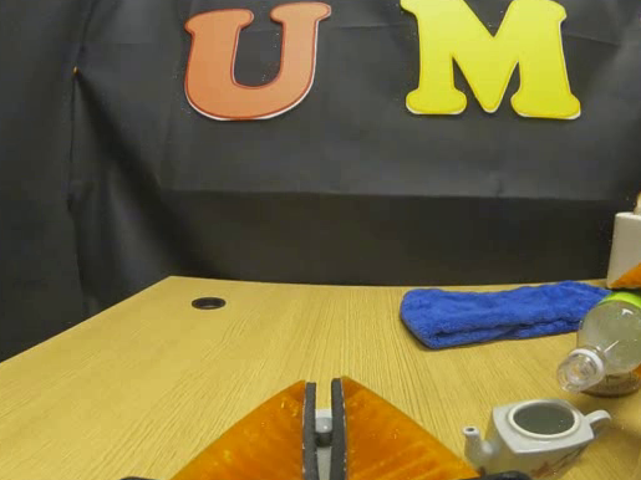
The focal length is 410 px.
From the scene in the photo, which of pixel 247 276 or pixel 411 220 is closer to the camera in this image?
pixel 411 220

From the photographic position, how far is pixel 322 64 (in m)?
0.674

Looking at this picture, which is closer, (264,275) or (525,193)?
(525,193)

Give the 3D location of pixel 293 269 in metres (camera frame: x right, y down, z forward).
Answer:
(-0.050, 0.061, 0.722)

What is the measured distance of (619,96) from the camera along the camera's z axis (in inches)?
22.17

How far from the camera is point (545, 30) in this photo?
22.82 inches

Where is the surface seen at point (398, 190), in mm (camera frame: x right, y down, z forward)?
(134, -95, 665)

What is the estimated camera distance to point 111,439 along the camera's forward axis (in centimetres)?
22.2

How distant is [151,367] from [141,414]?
0.095 m

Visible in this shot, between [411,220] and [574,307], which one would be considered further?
[411,220]

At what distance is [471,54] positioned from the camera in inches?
24.42

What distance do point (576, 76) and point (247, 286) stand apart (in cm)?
77.1

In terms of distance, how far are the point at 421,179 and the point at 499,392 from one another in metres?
0.443

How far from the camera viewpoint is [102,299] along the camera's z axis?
0.784 meters

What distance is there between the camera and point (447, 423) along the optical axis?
0.887 feet

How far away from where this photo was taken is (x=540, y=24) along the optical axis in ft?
1.902

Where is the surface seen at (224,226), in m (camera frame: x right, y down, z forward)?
(-0.179, -0.027, 0.726)

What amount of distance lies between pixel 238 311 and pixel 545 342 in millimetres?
415

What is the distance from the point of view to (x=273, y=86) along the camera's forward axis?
2.274 feet

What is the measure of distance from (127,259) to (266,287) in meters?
0.326

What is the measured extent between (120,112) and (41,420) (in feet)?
2.322
